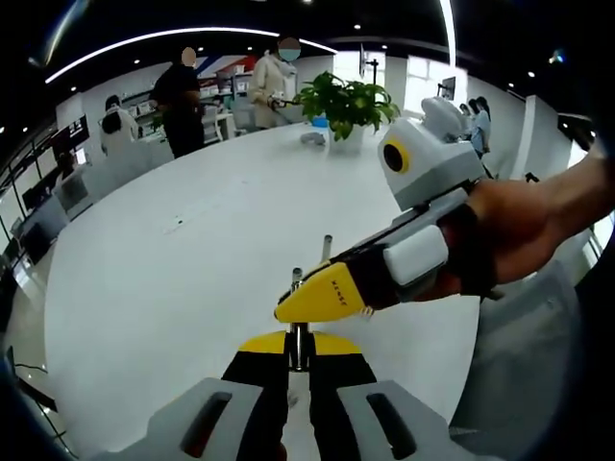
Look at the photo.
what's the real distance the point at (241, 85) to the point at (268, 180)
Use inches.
209.5 inches

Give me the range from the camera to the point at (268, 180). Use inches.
21.3 inches

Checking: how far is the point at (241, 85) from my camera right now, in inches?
156.4 inches

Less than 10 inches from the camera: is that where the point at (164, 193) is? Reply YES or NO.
NO

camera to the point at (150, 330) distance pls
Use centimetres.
20.4 centimetres

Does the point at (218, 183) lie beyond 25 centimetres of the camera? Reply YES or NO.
YES

